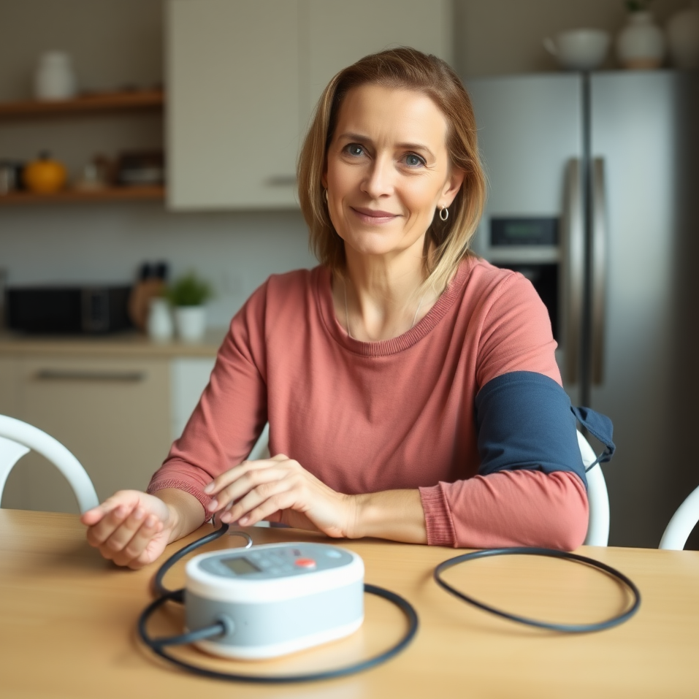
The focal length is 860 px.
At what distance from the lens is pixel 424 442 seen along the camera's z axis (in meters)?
1.24

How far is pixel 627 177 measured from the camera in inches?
109

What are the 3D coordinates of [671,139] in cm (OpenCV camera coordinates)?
(103, -67, 274)

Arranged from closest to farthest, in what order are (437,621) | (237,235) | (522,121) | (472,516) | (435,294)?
(437,621)
(472,516)
(435,294)
(522,121)
(237,235)

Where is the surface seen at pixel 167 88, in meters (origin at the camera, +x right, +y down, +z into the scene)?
(-0.68, -0.97, 3.18)

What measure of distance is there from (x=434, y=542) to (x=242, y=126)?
242 cm

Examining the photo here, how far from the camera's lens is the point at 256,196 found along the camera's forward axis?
3.13m

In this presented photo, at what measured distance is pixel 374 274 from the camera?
137 centimetres

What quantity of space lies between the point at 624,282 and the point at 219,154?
1.50 meters

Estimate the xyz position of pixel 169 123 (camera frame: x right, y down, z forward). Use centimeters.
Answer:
(-67, -84, 318)

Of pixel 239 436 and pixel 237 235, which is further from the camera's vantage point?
pixel 237 235

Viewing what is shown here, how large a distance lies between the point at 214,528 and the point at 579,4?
2.83m

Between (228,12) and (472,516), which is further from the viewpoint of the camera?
(228,12)

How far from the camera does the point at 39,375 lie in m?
3.06

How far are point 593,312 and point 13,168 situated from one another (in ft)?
7.86

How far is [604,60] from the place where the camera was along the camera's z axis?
3.20 metres

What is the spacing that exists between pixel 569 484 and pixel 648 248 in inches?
77.9

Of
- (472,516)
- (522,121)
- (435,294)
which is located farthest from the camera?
(522,121)

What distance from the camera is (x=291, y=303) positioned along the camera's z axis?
1396 millimetres

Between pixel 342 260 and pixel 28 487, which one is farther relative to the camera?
pixel 28 487

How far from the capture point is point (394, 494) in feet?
3.26

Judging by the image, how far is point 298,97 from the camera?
3054 millimetres

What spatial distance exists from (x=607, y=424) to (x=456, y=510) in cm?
40
